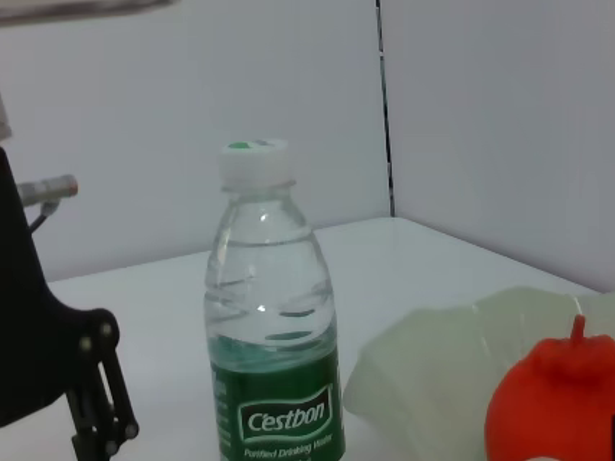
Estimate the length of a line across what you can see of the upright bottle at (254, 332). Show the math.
Physical size ~ 5.8 cm
Edge pixels: (206, 336), (336, 327)
Size in pixels = sqrt((336 - 206)**2 + (336 - 327)**2) = 130 px
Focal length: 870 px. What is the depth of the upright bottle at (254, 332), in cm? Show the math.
Distance from the camera = focal length * physical size / size in pixels = 870 * 5.8 / 130 = 38.8 cm
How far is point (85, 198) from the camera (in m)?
0.839
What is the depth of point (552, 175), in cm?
74.1
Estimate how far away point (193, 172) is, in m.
0.882
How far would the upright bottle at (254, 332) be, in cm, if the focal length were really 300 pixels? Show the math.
Distance from the camera = focal length * physical size / size in pixels = 300 * 5.8 / 130 = 13.4 cm
